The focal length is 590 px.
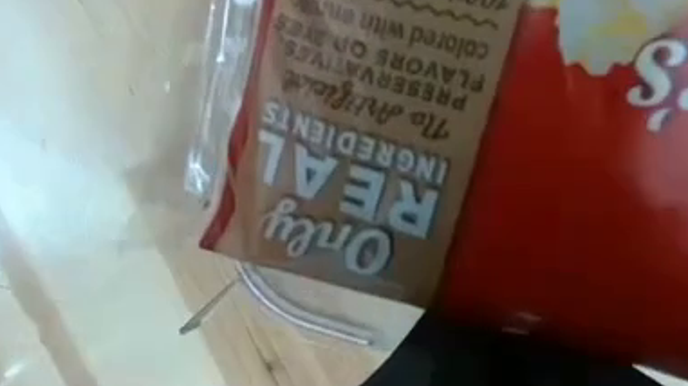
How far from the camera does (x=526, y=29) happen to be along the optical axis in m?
0.067

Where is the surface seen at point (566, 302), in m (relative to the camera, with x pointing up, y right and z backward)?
(-0.014, 0.028, -0.072)

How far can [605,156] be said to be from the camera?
0.220ft

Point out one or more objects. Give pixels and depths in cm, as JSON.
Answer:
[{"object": "brown label", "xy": [378, 190], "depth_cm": 7.9}]

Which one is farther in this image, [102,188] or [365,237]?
[102,188]

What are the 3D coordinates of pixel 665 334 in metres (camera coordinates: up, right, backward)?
(-0.018, 0.040, -0.068)

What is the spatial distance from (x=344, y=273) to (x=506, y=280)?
2.3 centimetres

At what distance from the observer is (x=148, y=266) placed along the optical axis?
0.150 m

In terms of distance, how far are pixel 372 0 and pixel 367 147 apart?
0.018 metres

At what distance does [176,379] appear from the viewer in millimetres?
160

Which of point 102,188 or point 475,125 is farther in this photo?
point 102,188

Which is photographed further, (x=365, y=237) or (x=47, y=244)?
(x=47, y=244)

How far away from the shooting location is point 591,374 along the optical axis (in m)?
0.064

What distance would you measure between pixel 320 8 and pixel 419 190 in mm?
26

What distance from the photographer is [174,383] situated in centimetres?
16.0

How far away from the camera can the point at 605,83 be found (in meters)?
0.065

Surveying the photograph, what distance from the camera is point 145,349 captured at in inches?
6.22

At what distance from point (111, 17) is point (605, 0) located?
0.105 meters
